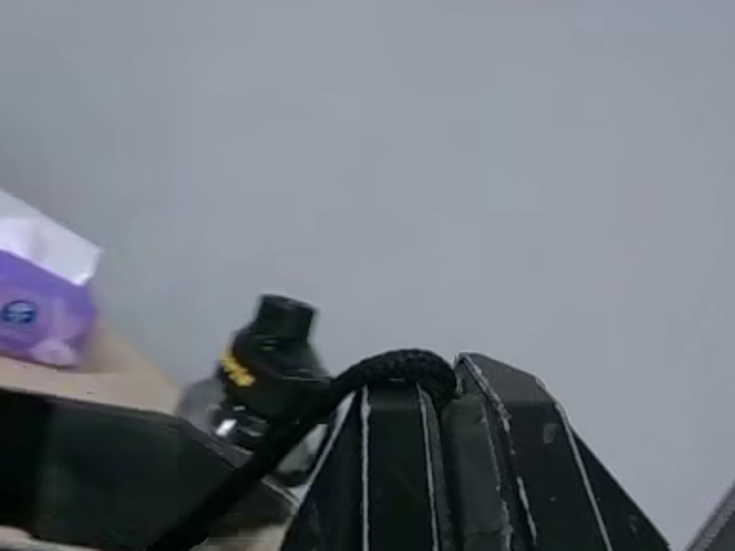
Give me the depth of point (154, 534). Use metres. Tell me briefly. Answer: The camera is separated from point (154, 534) by 0.14 metres.
Find the distance between point (400, 515) and the camera. Use metres. Tell me briefly. Answer: Measured from the camera, point (400, 515) is 0.06 metres away.
Camera-wise, point (311, 349) or point (468, 400), which is closer? Tell me briefly. Answer: Measured from the camera, the closer of point (311, 349) and point (468, 400) is point (468, 400).
Distance of point (523, 449) from the lens in metres? Tell me briefly. Answer: Point (523, 449) has a depth from the camera of 0.07 metres.
is point (17, 258) closer than 0.3 metres to the camera Answer: No.
how far away is point (584, 523) from the camera in this shot
Use metres. Tell me briefly. Answer: From where the picture was taken, point (584, 523) is about 0.06 metres away.
Based on this photo, what's the distance between point (468, 400) and point (154, 534) in metres? Tell me briefly. Answer: Going straight from point (468, 400) to point (154, 534) covers 0.09 metres.
How far is point (17, 258) to point (523, 449) in metres? Tell me briefly. Answer: The estimated distance from point (523, 449) to point (17, 258) is 0.64 metres.
